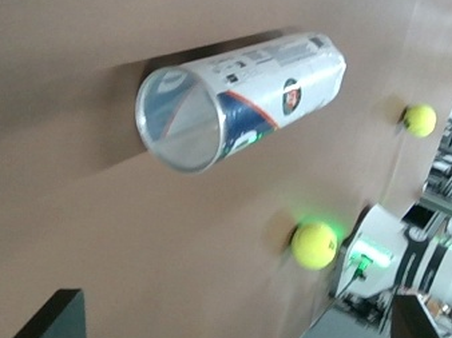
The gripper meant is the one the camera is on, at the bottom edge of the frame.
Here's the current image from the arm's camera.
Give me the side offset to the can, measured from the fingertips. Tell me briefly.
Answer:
Just about 0.035 metres to the left.
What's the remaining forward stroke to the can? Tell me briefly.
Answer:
0.190 metres in the pointing direction.
